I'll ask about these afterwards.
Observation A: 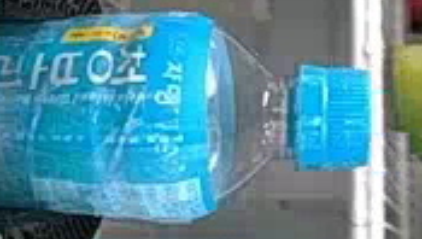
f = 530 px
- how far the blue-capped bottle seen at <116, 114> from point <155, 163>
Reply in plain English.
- Somewhere around 1.6 centimetres.
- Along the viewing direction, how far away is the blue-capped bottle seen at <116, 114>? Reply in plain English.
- It's roughly 14.2 centimetres from the lens.
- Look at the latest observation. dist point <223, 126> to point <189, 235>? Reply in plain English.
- About 52.3 centimetres apart.
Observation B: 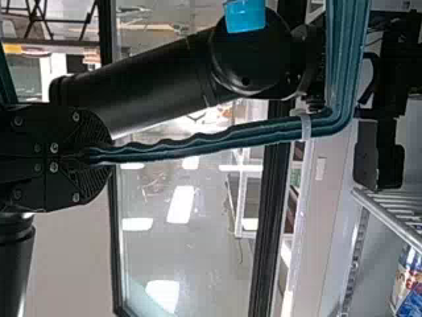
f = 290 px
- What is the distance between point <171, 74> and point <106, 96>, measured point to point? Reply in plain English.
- Straight line: 6.7 centimetres.
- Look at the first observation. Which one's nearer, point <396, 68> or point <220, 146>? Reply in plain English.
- Should be point <220, 146>.
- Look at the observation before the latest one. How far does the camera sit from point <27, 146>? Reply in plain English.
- Its depth is about 14.9 centimetres.
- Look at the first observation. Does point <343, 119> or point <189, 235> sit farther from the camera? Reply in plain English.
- Point <189, 235> is deeper.
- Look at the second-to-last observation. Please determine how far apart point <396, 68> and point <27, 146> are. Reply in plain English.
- 22.9 centimetres
